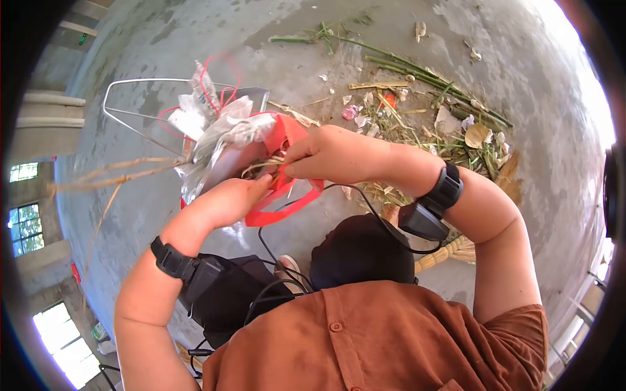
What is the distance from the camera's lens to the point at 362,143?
20.8cm

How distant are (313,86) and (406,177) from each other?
591 mm

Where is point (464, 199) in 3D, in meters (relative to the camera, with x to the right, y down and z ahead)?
(0.174, 0.007, 0.185)

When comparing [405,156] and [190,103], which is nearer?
[405,156]

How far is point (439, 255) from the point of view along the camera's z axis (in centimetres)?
61.0

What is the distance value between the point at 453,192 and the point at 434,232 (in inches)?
2.14

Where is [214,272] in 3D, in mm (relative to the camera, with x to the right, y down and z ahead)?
(-126, 101, 219)

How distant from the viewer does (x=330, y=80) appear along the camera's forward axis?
643 mm

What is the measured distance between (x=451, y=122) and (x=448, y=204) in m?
0.589

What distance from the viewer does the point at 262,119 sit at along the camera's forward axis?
294mm

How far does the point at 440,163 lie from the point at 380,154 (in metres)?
0.074

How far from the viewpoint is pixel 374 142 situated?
210 mm

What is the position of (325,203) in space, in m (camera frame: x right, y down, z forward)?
(0.040, 0.034, 0.706)

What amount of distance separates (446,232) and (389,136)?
0.499m

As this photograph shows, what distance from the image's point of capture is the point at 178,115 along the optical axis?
225 mm

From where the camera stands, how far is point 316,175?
0.229 m

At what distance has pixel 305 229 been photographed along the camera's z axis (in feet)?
2.392

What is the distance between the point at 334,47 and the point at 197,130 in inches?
24.68

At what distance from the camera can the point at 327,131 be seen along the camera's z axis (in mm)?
220
